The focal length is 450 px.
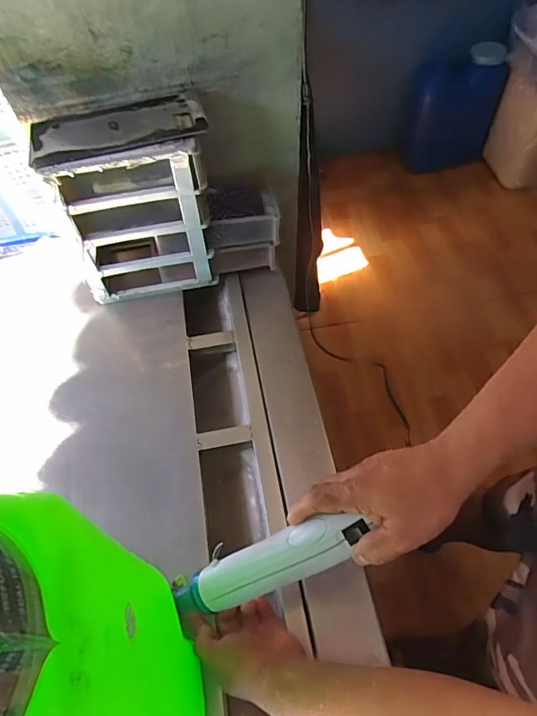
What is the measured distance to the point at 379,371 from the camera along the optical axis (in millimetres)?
1447

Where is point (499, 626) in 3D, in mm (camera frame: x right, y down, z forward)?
(300, 349, 588)

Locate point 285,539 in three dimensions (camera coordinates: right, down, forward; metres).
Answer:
(0.016, 0.162, 0.404)

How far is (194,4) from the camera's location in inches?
24.54

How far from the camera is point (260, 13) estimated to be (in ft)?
2.111

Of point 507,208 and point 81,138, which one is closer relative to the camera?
point 81,138

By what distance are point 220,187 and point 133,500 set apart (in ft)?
1.791

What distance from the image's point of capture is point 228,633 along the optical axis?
0.494m

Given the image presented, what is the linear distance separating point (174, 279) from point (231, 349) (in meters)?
0.169

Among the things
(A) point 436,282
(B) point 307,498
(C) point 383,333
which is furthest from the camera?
(A) point 436,282

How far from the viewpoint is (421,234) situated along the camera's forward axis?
182.9cm

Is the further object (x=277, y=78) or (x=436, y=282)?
(x=436, y=282)

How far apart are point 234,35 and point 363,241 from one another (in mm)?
1194

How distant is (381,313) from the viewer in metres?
1.602

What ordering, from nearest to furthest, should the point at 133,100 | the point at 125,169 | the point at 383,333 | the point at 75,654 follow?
1. the point at 75,654
2. the point at 125,169
3. the point at 133,100
4. the point at 383,333

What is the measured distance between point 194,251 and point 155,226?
77 mm

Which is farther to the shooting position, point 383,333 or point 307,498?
point 383,333

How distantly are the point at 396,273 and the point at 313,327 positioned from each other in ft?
1.386

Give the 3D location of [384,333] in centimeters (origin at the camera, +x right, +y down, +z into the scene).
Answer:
(39.3, -8.2, 153.8)

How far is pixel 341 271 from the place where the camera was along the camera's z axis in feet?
5.568

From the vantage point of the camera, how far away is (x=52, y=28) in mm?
612

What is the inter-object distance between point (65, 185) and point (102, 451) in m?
0.380

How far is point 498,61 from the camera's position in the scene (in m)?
1.821
